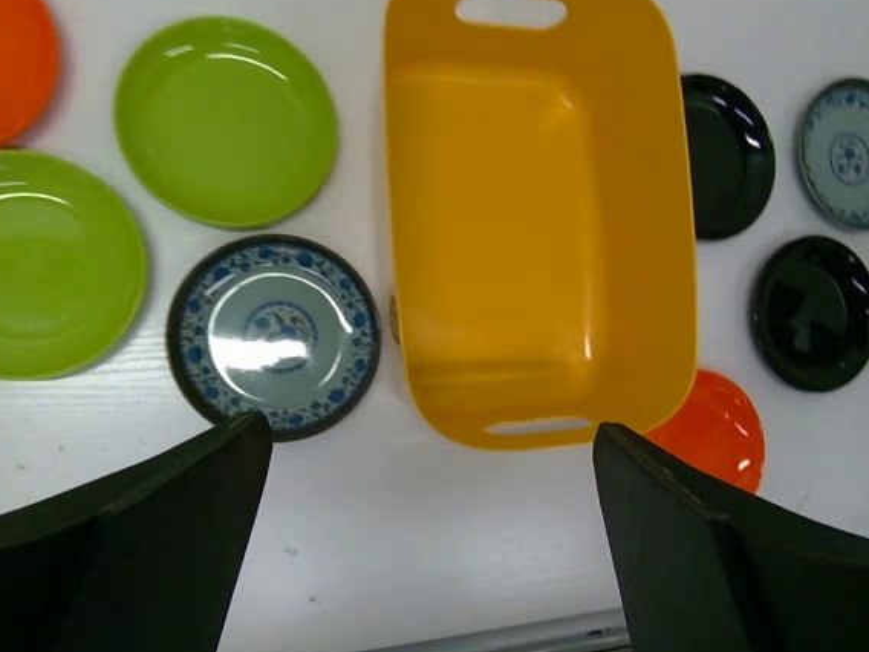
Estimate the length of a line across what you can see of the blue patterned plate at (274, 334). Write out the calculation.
True span ≈ 14.9 cm
Edge pixels: (172, 305), (377, 365)
Span in the image = √((377 − 172)² + (365 − 305)²) = 214 px
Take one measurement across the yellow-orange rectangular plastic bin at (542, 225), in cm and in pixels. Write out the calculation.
True span ≈ 21.8 cm
Edge pixels: (393, 223), (691, 205)
Span in the image = √((691 − 393)² + (223 − 205)²) = 299 px
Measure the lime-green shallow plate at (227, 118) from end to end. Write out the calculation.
True span ≈ 14.7 cm
Edge pixels: (181, 212), (271, 32)
Span in the image = √((271 − 181)² + (212 − 32)²) = 201 px
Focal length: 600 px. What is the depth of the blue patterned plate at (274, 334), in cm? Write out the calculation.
Depth = focal length × true span / span in the image = 600 × 14.9 / 214 = 41.8 cm
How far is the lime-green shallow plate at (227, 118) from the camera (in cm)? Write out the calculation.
Depth = focal length × true span / span in the image = 600 × 14.7 / 201 = 43.9 cm
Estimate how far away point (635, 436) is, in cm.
12.7
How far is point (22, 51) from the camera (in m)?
0.40
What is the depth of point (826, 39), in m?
0.59
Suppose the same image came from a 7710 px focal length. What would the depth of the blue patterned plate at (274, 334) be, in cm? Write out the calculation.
Depth = focal length × true span / span in the image = 7710 × 14.9 / 214 = 536.8 cm
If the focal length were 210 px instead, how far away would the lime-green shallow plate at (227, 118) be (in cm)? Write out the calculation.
Depth = focal length × true span / span in the image = 210 × 14.7 / 201 = 15.4 cm
